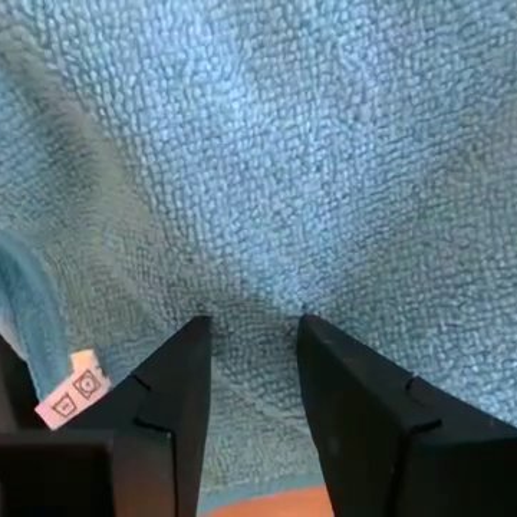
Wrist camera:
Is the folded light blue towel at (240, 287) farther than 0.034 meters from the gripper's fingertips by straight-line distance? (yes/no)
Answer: No
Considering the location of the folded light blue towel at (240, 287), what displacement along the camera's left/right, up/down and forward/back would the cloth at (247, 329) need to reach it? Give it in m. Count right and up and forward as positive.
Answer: (0.00, 0.01, 0.00)
